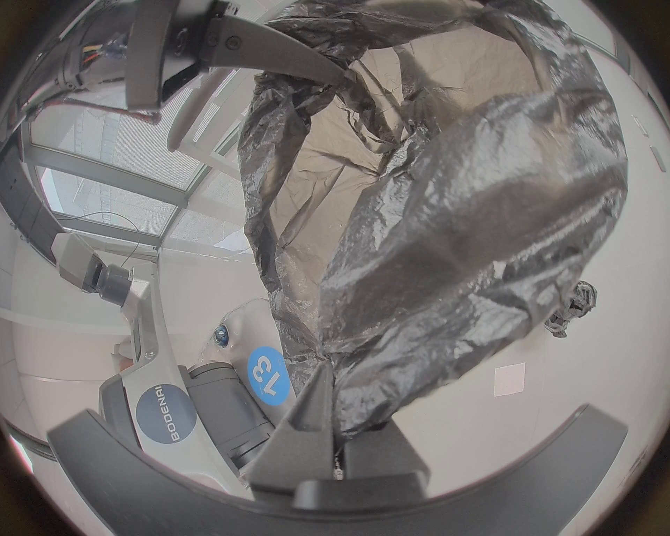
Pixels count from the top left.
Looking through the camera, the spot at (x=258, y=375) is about 0.264 m away.
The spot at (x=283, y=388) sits 0.241 m from the camera.
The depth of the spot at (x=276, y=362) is 0.257 m.
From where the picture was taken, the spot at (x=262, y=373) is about 0.261 m away.
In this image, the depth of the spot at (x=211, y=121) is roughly 0.237 m.
